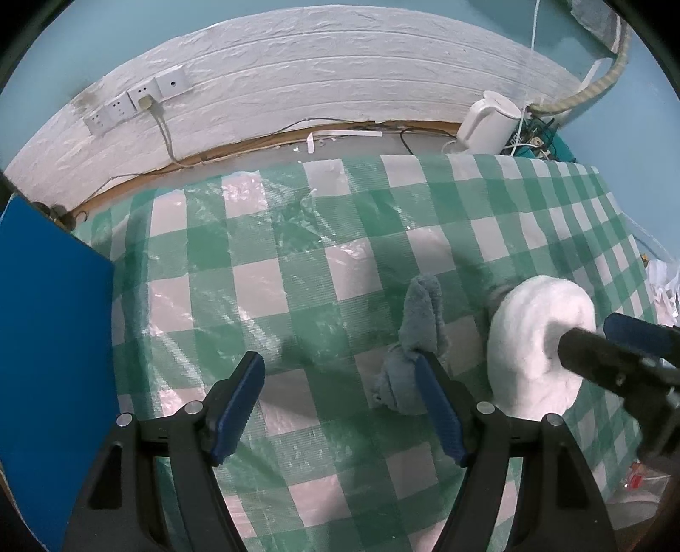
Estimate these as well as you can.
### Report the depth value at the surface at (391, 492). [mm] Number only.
121

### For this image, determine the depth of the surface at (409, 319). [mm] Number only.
120

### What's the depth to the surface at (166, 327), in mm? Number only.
131

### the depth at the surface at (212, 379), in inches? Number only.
5.1

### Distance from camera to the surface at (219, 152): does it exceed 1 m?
no

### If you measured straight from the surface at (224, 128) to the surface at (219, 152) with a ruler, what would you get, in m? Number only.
0.084

